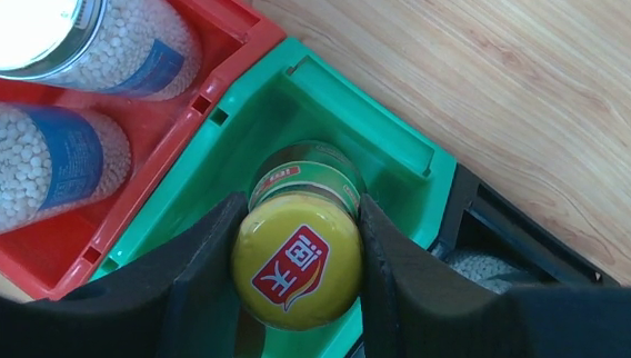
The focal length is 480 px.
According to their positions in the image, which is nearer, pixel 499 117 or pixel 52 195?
pixel 52 195

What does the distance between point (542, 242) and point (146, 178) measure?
0.22m

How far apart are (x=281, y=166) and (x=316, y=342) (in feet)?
0.46

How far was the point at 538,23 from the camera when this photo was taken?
0.966ft

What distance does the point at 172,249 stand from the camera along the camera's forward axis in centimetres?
9.9

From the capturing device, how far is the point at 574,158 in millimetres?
304

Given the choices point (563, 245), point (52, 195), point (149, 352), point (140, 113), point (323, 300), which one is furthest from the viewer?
point (140, 113)

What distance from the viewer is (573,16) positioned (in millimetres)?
294

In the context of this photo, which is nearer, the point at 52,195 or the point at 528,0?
the point at 52,195

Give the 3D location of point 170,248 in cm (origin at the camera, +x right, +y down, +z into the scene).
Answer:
(-3.0, 1.4, 10.0)

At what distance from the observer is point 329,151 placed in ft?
0.53

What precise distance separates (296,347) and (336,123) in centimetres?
12.8

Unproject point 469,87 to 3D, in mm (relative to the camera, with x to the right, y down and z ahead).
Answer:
(98, -58, 299)

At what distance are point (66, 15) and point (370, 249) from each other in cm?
12.1

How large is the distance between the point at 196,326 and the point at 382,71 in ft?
0.78

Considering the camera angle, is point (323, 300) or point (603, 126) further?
point (603, 126)

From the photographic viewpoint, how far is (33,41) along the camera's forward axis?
14.9cm

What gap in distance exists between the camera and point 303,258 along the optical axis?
0.11 meters

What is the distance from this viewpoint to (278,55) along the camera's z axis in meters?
0.25

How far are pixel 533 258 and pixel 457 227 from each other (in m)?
0.06

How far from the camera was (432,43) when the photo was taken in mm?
296

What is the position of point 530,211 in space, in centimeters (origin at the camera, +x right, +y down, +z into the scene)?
(13.8, 2.1, 30.8)

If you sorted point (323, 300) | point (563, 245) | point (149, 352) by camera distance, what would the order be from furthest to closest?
point (563, 245) > point (323, 300) > point (149, 352)
